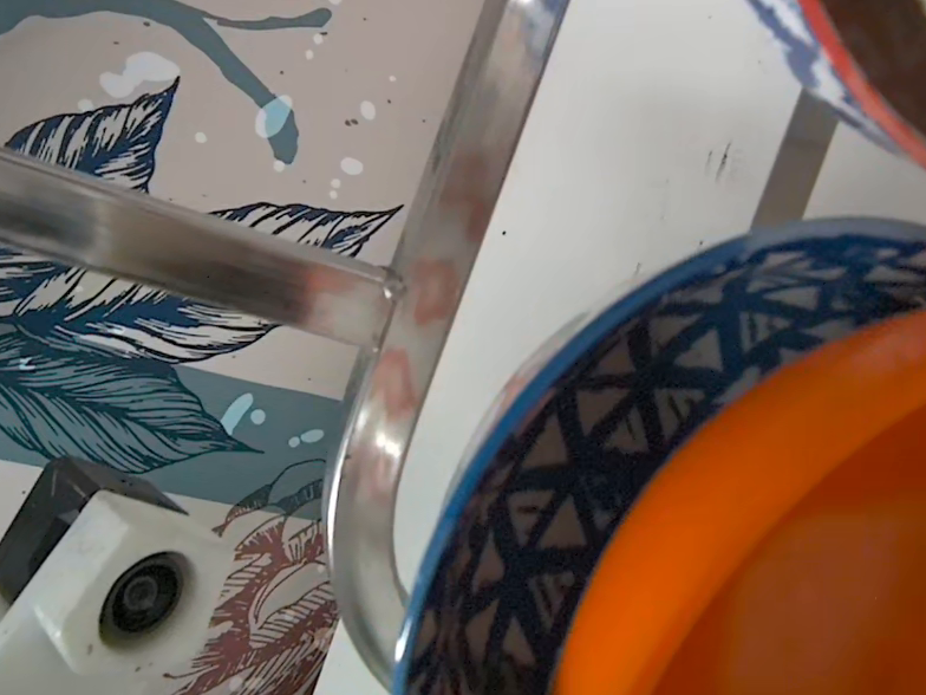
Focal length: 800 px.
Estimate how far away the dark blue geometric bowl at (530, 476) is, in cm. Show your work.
Physical size ~ 8.5 cm
Edge pixels: (390, 694), (897, 222)
Size in pixels = sqrt((897 - 390)**2 + (694 - 222)**2) = 693 px
Depth = focal length * physical size / size in pixels = 800 * 8.5 / 693 = 9.8 cm
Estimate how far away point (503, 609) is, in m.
0.097
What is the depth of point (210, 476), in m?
0.559
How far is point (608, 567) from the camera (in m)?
0.077
